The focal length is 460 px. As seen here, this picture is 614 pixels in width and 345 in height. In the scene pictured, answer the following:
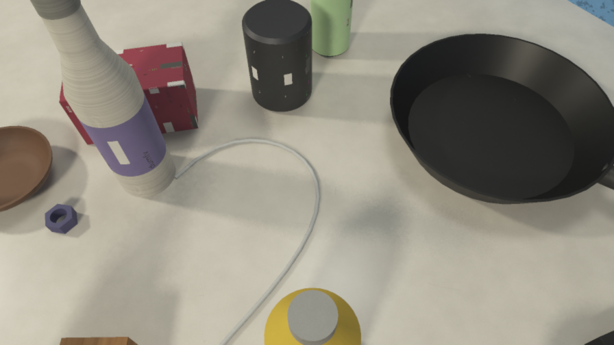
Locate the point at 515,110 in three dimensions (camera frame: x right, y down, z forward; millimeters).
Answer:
(248, -74, 545)

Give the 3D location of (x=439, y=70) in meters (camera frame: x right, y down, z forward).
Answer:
(0.165, -0.127, 0.569)

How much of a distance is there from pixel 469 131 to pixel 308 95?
7.55 inches

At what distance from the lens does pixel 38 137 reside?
503 millimetres

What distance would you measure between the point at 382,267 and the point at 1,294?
359 millimetres

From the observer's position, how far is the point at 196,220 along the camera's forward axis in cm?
47.0

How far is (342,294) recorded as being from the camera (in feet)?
1.395

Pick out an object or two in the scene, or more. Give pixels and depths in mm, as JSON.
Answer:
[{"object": "bottle", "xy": [312, 320], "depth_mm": 268}, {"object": "nut", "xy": [57, 214], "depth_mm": 468}]

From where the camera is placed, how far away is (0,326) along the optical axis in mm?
411

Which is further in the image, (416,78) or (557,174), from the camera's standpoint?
(416,78)

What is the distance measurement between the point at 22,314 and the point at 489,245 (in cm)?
44.4

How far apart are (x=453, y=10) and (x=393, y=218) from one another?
359 millimetres

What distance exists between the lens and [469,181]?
489 mm

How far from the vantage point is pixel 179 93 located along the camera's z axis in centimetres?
48.7

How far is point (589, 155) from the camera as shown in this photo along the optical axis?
0.487m

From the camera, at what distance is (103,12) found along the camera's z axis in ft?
2.172

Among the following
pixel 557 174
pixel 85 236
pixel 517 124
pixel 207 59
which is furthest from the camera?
pixel 207 59

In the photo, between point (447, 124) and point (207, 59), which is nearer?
point (447, 124)
